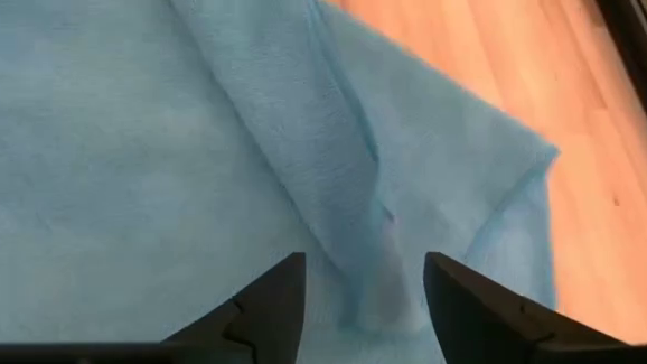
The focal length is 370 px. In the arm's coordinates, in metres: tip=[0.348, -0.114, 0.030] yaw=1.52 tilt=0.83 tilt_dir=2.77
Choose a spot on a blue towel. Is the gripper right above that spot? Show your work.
Blue towel: at (221, 134)
Spot straight below the gripper: (333, 287)
Error right in the image ≈ -0.049 m
Error up in the image ≈ 0.059 m
Image right, in the arm's axes = (cos(yaw), sin(yaw)) = (cos(1.52), sin(1.52)) = (0.051, 0.999)
Image up, in the arm's axes = (-sin(yaw), cos(yaw)) = (-0.999, 0.051)
Move = error right × image right + error up × image up = -0.049 × (0.051, 0.999) + 0.059 × (-0.999, 0.051) = (-0.061, -0.046) m
New position = tip + move = (0.348, -0.114) + (-0.061, -0.046) = (0.287, -0.160) m
Distance to move = √((-0.061)² + (-0.046)²) = 0.076 m
Lined up (within 0.02 m)? 0.076 ≥ 0.02, so no
